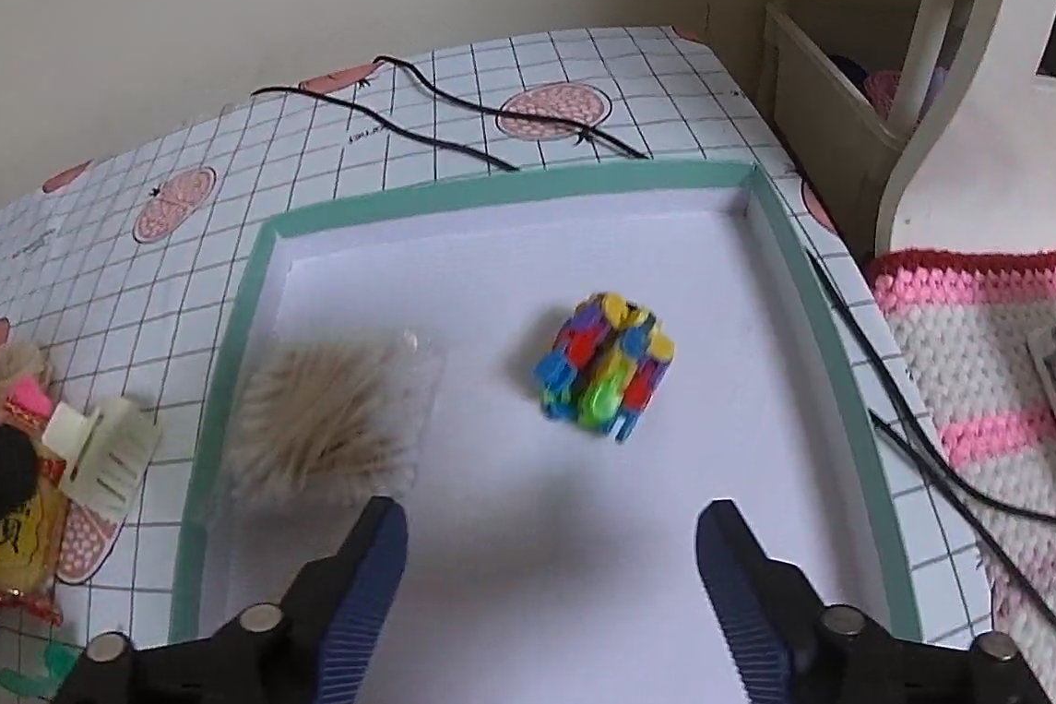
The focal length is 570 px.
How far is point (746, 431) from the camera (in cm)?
19.6
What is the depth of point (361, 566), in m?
0.086
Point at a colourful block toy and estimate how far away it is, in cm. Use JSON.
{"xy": [599, 375], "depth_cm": 17.5}
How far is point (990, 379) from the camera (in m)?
0.210
